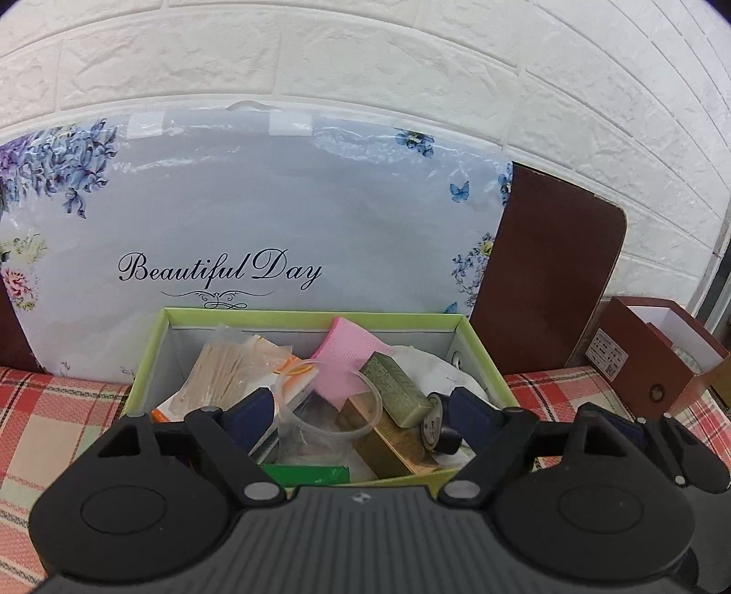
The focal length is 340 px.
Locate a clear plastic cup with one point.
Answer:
(329, 411)

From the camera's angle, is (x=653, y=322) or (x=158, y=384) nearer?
(x=158, y=384)

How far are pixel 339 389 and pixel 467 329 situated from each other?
0.134m

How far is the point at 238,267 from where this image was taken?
0.832 feet

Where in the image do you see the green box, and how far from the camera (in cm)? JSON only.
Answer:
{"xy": [146, 361], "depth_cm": 21.1}

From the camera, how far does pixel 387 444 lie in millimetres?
215

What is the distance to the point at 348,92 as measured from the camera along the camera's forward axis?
0.219m

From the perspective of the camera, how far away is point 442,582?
0.038 m

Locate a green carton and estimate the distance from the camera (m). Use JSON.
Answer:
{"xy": [398, 389], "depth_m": 0.238}

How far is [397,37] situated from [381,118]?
0.071m

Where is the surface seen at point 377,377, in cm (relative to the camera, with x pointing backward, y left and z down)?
(-25.2, -1.3, 5.1)

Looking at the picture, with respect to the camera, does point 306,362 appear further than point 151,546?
Yes

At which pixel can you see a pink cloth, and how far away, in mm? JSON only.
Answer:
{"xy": [343, 361], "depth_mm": 271}

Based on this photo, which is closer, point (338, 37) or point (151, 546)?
point (151, 546)

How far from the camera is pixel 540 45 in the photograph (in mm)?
207

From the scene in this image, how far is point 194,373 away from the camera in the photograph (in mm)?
206

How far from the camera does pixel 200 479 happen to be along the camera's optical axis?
61 mm

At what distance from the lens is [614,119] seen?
10.10 inches

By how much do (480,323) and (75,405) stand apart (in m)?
0.437

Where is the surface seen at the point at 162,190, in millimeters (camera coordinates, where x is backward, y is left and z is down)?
(-206, 144, -86)

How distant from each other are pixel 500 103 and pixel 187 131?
25.4 cm

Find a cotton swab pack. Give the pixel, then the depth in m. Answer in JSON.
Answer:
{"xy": [219, 370], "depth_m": 0.211}
